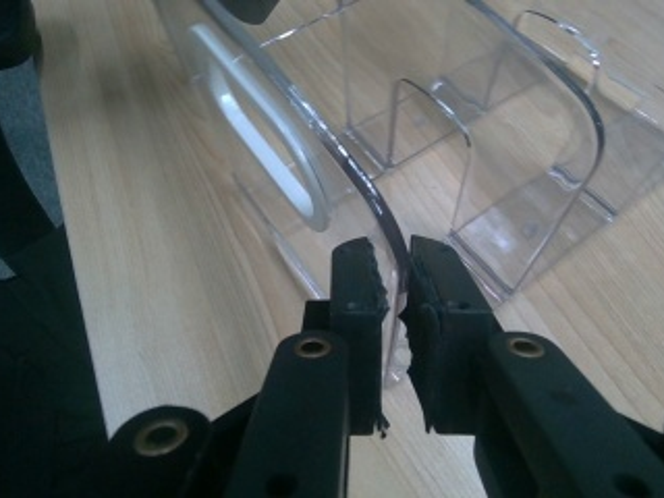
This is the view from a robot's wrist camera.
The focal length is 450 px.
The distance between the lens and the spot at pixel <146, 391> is 0.219 m.
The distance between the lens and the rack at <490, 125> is 0.281 m.
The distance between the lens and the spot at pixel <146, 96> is 0.319 m.
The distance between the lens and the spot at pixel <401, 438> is 0.199 m.
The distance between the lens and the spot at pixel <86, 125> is 0.309 m.
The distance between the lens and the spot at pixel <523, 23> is 0.328 m.
